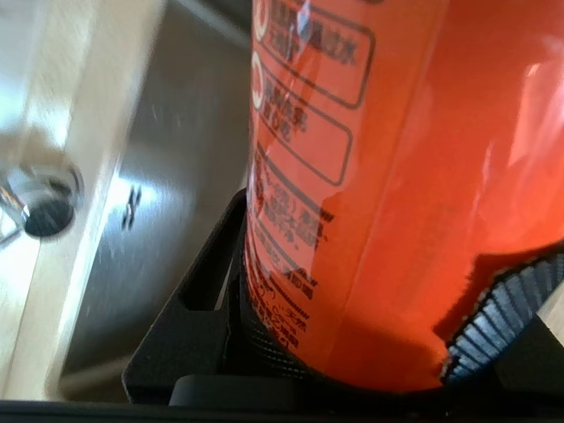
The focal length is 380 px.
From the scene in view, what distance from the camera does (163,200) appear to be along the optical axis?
466 millimetres

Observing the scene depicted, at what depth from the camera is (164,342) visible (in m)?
0.074

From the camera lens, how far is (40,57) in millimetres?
411

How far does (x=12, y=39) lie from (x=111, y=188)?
6.73 inches

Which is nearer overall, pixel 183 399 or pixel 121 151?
pixel 183 399

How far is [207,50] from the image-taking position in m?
0.428

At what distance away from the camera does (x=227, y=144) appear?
1.629 feet

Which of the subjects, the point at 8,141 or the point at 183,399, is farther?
the point at 8,141

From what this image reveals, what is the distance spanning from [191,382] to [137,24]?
18.31 inches

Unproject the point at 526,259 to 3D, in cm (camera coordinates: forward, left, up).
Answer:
(5.3, -3.5, -0.7)

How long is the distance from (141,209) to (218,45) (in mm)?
208

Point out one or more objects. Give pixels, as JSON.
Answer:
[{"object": "orange detergent bottle", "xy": [453, 146]}]

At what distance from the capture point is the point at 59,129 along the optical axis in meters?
0.444

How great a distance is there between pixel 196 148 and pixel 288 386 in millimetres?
430

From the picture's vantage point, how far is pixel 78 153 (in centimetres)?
45.6

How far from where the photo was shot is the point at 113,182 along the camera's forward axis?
421 millimetres

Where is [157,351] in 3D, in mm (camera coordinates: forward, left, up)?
(73, 23, -27)
